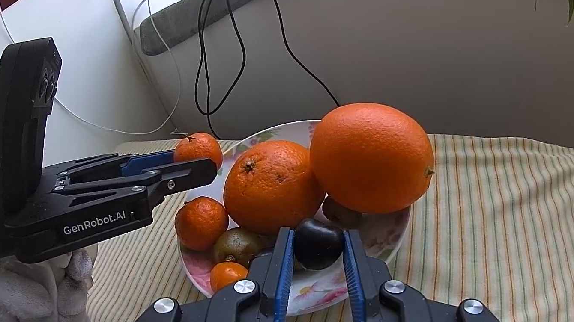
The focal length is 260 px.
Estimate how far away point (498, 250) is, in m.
0.15
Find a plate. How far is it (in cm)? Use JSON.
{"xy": [382, 246], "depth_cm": 14.7}
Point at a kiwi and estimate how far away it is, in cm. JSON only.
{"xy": [239, 244], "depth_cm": 15.5}
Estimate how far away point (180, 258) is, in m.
0.16
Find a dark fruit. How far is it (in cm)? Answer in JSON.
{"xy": [317, 249], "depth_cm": 11.5}
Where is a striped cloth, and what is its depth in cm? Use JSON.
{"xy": [506, 242], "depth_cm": 14.8}
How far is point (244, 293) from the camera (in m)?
0.07
